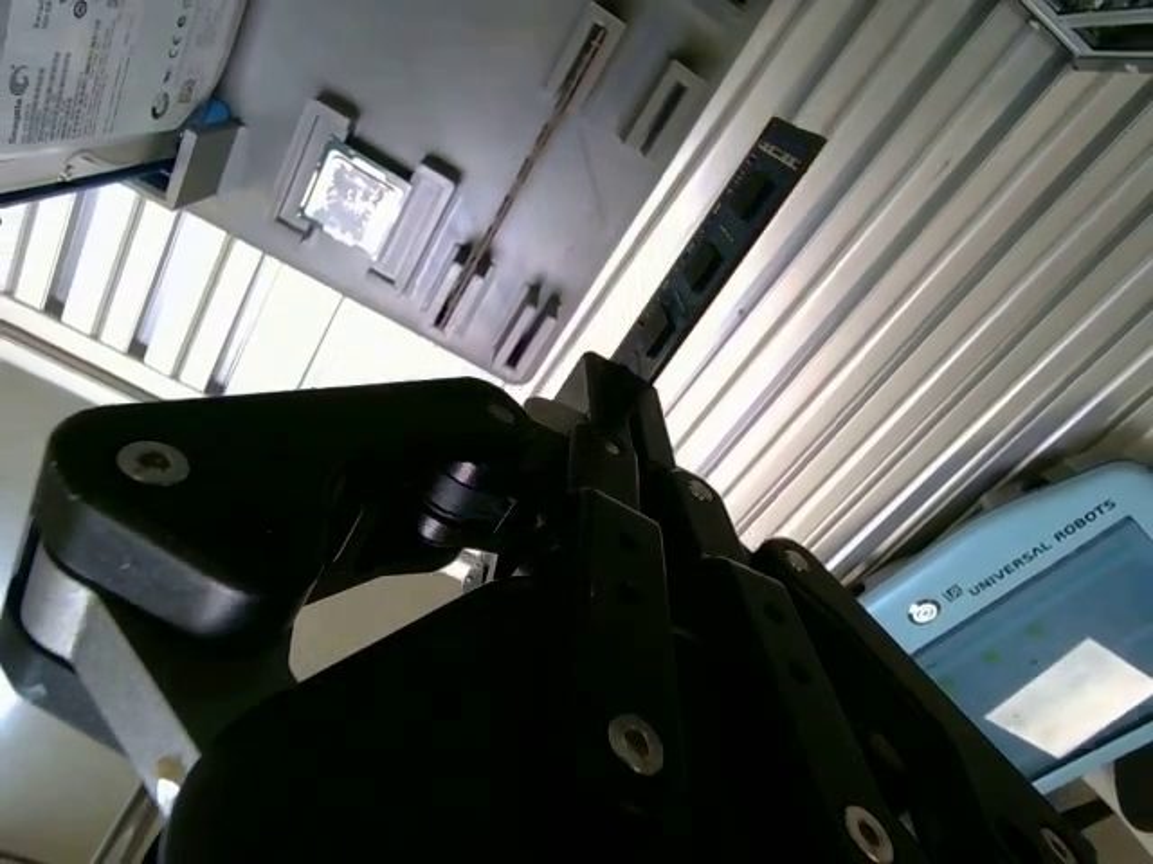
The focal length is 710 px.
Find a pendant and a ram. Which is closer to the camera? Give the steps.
Pendant: at (1045, 630), depth ≈ 38.6 cm
Ram: at (721, 236), depth ≈ 14.3 cm
Compare the depths: 14.3 < 38.6
Closer to the camera: ram
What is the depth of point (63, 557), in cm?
6.8
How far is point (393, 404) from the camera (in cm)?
9.9
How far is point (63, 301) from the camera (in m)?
0.337
